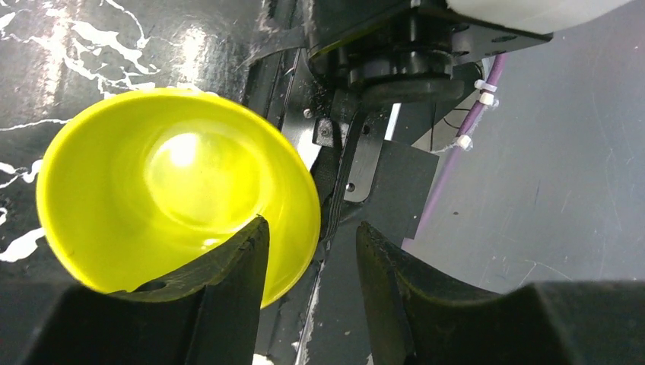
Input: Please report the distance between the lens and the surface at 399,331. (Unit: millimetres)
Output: about 71 mm
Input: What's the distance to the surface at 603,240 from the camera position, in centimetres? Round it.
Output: about 28 cm
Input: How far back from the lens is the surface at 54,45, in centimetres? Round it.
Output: about 19 cm
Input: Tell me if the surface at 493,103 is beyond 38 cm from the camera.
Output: no
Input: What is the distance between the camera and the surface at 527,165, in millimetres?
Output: about 257 mm
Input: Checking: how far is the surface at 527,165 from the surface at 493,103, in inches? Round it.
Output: about 2 in
